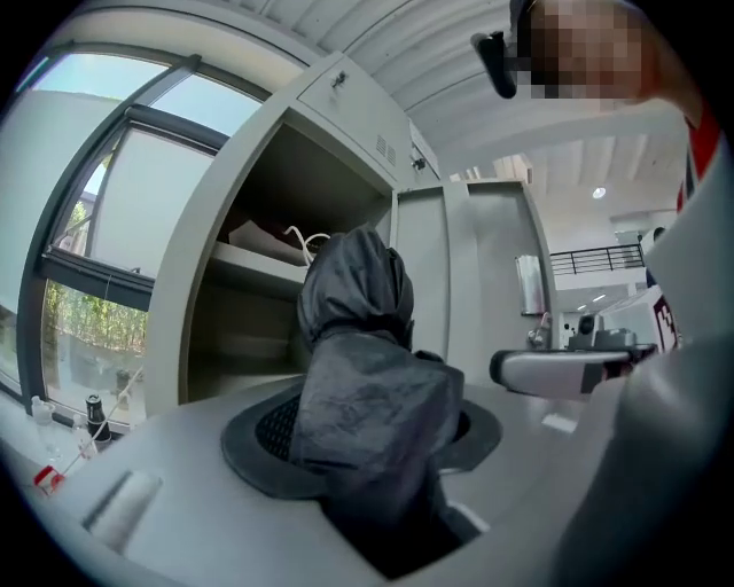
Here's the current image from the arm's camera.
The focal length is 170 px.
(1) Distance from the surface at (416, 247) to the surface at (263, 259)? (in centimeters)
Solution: About 24 centimeters.
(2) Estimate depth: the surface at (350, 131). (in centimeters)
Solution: Close to 24 centimeters.
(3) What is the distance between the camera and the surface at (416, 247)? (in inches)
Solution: About 11 inches from the camera.
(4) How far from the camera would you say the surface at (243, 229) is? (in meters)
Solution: About 0.27 meters from the camera.
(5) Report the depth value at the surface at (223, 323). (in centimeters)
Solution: The depth is 39 centimeters.
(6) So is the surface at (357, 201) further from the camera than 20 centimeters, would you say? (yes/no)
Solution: Yes
